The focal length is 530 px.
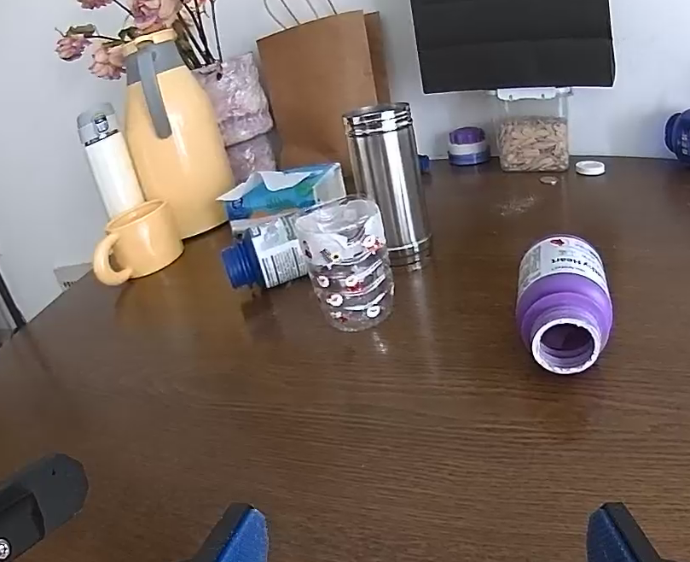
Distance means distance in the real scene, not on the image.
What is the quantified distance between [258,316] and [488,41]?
0.439 meters

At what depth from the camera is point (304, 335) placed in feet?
1.414

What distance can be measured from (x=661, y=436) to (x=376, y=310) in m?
0.230

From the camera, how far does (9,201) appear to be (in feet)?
4.637

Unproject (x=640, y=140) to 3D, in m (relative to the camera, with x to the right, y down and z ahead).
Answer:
(0.429, -0.229, 0.682)

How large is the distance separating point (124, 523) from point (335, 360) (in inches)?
7.59

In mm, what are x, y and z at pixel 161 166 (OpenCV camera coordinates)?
(-260, -165, 700)

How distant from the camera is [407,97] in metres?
0.803

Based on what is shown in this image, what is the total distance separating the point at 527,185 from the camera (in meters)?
0.638

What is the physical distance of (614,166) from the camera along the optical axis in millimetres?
662

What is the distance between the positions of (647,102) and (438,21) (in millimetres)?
327

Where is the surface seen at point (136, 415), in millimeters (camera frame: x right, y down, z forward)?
(-171, 101, 390)

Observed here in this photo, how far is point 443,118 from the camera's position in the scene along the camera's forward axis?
2.636 ft

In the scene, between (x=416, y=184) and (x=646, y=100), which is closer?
(x=416, y=184)

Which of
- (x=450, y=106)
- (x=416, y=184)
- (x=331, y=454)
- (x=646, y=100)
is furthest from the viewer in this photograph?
(x=450, y=106)

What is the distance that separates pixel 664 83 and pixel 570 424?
61.3 centimetres

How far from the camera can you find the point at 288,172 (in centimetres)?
68.6

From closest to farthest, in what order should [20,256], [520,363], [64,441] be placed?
[520,363]
[64,441]
[20,256]

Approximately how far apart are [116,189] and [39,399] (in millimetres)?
344

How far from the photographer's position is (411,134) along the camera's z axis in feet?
1.541

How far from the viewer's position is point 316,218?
399mm

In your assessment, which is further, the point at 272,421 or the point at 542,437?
the point at 272,421

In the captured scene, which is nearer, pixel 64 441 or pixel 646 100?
pixel 64 441
